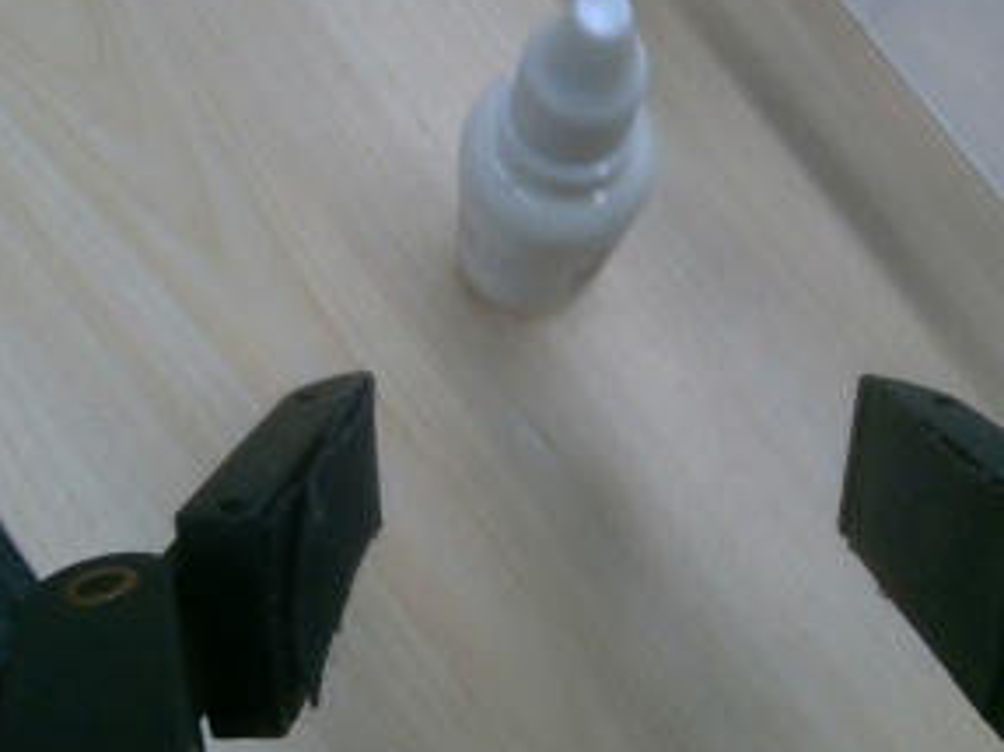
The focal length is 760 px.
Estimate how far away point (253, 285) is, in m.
0.153
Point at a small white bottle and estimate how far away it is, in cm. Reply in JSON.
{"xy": [554, 145], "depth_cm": 10.6}
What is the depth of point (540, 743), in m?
0.146
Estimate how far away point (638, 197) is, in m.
0.121
